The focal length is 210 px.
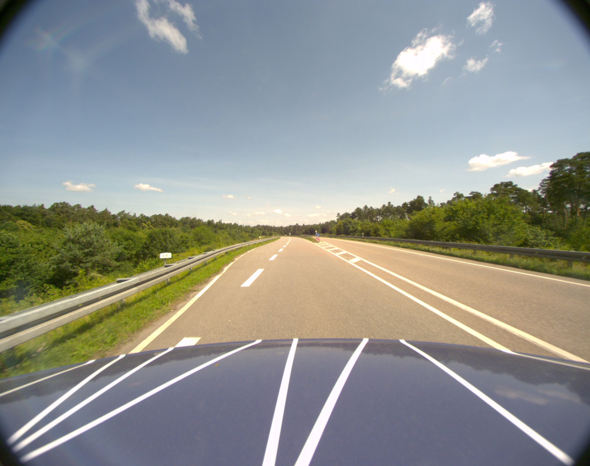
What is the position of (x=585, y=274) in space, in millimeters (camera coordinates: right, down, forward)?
(9166, 1256, 6564)

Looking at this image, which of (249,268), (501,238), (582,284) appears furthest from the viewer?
(501,238)

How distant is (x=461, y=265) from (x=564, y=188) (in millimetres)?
64565

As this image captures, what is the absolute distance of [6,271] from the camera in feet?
57.2

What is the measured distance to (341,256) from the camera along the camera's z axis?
14.5 m

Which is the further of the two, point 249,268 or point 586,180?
point 586,180

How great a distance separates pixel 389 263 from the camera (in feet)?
34.8

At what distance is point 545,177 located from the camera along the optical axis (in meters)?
47.8

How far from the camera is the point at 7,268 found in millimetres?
18400

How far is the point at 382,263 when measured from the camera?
1067 centimetres

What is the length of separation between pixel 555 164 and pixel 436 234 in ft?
170

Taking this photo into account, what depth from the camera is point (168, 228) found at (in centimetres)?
3929

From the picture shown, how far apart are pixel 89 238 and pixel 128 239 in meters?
15.3

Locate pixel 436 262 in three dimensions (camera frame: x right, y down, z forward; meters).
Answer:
(6.98, 1.37, 10.33)

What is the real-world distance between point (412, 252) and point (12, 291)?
3538 cm

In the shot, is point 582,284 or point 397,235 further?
point 397,235

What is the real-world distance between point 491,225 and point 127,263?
49800 millimetres

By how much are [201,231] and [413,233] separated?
232ft

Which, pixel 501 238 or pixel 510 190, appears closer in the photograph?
pixel 501 238

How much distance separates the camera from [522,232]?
1686cm

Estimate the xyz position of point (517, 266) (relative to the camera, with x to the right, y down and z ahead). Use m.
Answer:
(8.79, 1.23, 8.24)

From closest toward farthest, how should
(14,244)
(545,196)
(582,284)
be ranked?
(582,284)
(14,244)
(545,196)

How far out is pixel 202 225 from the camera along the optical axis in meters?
80.0
